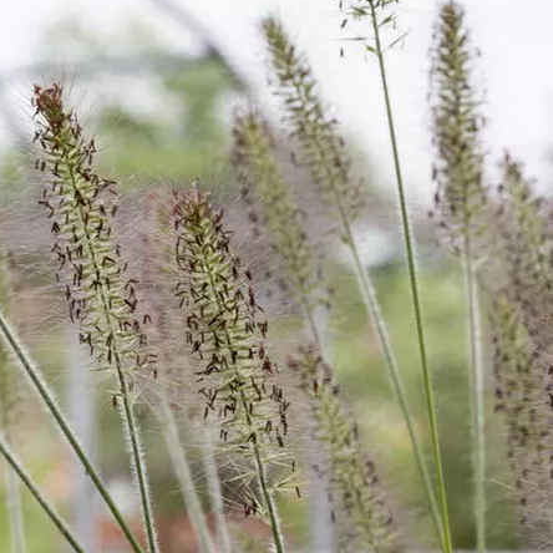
1. I'm curious how wide the bristly plume at column 231, row 344 is. Reply in plain English.
For the bristly plume at column 231, row 344, the width is 2.3 centimetres.
2. Estimate the actual length of the bristly plume at column 231, row 344. Reply in plain English.
Judging from the image, the bristly plume at column 231, row 344 is about 10.0 centimetres long.
3. Which has the larger depth value, the bristly plume at column 231, row 344 or the tall flower spike at column 340, row 201? Reply in plain English.
Comparing how far the bristly plume at column 231, row 344 and the tall flower spike at column 340, row 201 are from the camera, the farther is the tall flower spike.
